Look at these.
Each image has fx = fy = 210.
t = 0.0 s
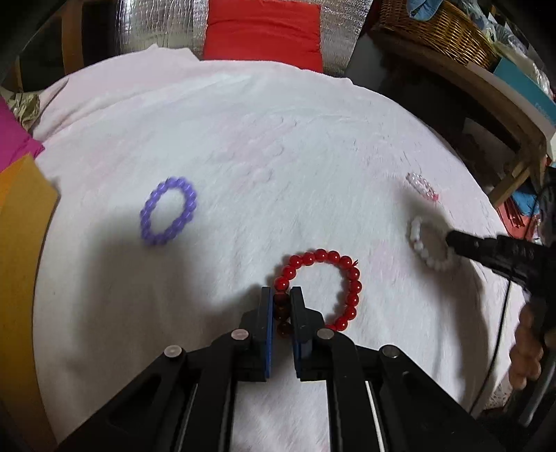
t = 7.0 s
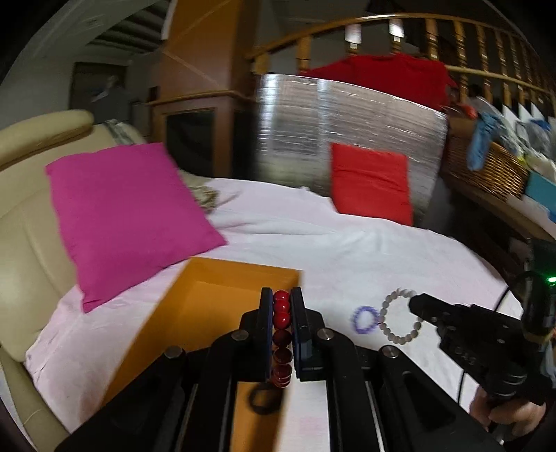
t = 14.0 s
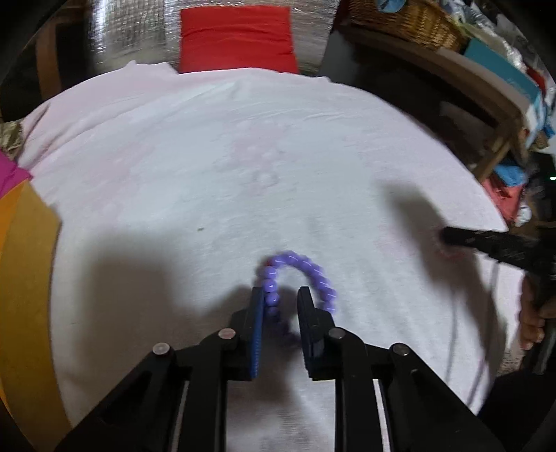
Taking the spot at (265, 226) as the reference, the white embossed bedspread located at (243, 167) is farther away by 3 centimeters.
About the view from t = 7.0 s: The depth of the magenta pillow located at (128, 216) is 37 centimeters.
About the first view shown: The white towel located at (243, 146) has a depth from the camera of 20 centimeters.
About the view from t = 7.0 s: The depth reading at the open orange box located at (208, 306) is 35 centimeters.
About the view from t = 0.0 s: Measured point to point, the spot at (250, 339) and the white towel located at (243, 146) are 18 centimeters apart.
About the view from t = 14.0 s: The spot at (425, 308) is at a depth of 14 centimeters.
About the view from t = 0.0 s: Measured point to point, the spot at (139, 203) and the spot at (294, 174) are 14 centimeters apart.
